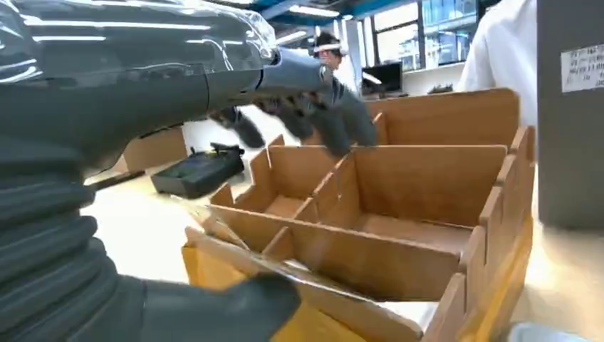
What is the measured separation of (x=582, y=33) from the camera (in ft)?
0.669

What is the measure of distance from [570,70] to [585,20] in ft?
0.105

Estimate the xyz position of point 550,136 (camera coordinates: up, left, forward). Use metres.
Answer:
(0.029, -0.195, 0.242)

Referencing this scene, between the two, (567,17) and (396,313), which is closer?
(396,313)

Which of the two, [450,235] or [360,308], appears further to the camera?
[450,235]

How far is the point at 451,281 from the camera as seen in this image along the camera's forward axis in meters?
0.116

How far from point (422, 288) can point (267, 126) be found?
52.0cm

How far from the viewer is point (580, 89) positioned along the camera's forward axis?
0.716 ft

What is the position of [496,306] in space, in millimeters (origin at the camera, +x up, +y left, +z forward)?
(-68, -96, 154)

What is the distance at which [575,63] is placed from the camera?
0.698 feet

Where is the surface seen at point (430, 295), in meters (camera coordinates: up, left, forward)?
(-0.057, -0.057, 0.140)

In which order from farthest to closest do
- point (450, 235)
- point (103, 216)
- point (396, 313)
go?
1. point (103, 216)
2. point (450, 235)
3. point (396, 313)

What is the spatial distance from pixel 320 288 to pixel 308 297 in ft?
0.040

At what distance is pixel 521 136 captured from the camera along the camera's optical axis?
16.2cm

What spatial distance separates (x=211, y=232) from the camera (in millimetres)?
212

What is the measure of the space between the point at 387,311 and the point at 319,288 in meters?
0.033

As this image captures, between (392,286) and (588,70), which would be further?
(588,70)

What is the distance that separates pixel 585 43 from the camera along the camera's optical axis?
206 millimetres

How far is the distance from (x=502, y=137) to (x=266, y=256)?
170mm

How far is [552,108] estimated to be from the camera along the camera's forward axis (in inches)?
9.16

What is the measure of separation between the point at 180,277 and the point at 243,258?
15.7 centimetres

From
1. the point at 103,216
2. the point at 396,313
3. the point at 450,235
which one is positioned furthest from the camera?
the point at 103,216

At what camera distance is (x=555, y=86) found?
225 mm
